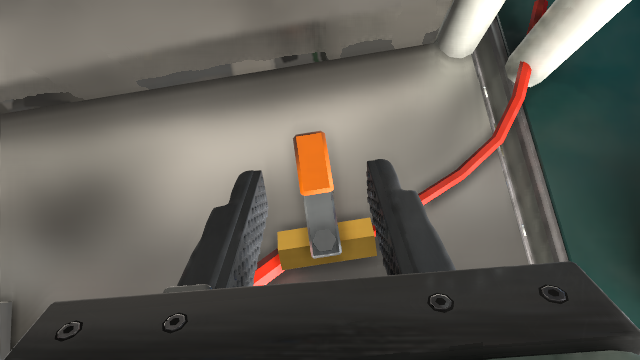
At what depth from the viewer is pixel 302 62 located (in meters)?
0.263

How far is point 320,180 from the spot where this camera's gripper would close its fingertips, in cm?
3.1

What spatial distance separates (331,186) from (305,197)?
0.015 metres

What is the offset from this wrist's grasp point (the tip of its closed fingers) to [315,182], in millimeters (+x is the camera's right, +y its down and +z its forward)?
(-1, -1, 31)

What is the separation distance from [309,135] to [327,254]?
6.5 centimetres

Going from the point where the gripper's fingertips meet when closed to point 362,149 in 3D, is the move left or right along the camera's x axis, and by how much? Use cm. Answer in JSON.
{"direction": "right", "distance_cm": 3.1}

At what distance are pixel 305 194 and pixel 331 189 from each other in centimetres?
1.4

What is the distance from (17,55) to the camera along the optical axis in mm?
211

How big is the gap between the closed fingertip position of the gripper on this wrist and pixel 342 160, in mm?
90

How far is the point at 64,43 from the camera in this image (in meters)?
0.207

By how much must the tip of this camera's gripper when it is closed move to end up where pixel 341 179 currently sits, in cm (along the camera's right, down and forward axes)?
(1.6, -0.2, 8.4)

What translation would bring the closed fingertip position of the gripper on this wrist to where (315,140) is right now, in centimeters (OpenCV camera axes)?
(-0.1, -2.4, 3.6)

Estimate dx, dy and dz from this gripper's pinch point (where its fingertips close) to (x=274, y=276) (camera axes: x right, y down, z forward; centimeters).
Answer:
(-2.5, 5.5, 5.2)

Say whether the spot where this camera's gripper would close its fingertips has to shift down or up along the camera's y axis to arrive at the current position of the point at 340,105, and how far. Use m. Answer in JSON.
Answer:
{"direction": "up", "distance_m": 0.055}

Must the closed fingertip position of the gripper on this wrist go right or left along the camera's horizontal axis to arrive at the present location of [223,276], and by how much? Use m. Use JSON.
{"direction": "left", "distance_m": 0.025}

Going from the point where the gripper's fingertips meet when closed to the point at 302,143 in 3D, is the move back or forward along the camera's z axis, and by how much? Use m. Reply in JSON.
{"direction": "forward", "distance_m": 0.036}

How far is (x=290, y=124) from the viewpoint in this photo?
0.848ft

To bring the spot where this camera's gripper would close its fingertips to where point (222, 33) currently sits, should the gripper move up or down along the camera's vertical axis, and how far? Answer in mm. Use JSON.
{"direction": "up", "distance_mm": 90}

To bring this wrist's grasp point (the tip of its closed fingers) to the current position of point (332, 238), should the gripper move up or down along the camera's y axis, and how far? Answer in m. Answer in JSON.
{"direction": "down", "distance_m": 0.027}

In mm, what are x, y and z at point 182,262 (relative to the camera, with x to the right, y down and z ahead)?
(-90, 54, 241)
